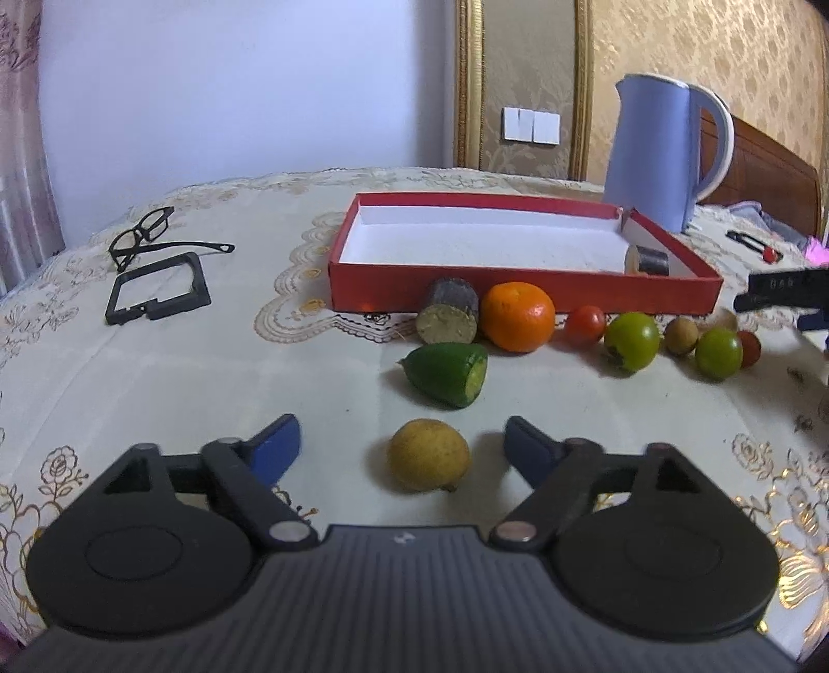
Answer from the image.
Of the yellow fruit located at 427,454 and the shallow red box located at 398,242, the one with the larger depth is the shallow red box.
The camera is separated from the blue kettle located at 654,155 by 16 inches.
